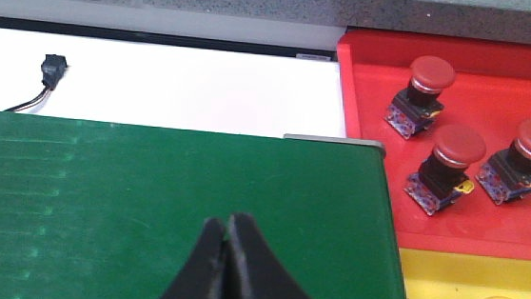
Splitting the image down the middle, would the right piece hold more or less of the green conveyor belt @ (x=68, y=217) than the left piece?

Less.

Rotate the picture 90 degrees clockwise: which edge, top or bottom, is the yellow plastic tray @ (x=447, y=284) now closer to?

Bottom.

